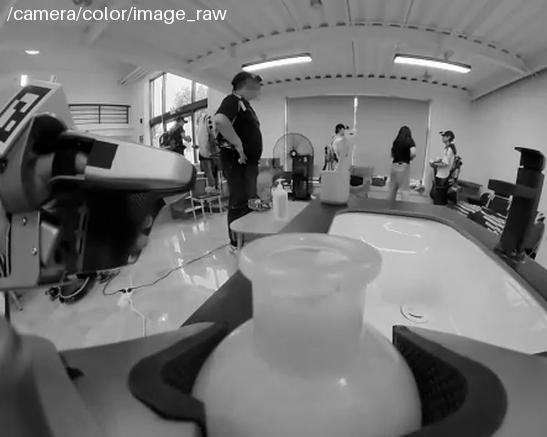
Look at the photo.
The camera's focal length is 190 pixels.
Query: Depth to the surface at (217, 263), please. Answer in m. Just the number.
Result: 1.78
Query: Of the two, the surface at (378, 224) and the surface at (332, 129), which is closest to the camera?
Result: surface at (378, 224)
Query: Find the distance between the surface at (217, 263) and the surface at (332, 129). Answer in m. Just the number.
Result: 4.03
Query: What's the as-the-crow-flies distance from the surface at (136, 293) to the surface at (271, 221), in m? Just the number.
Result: 1.27
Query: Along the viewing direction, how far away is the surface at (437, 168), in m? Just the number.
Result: 2.50
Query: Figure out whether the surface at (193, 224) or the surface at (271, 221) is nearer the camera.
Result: surface at (271, 221)
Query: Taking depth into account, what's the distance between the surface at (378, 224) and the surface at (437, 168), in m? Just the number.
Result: 3.47
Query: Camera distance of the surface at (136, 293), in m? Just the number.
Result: 1.34
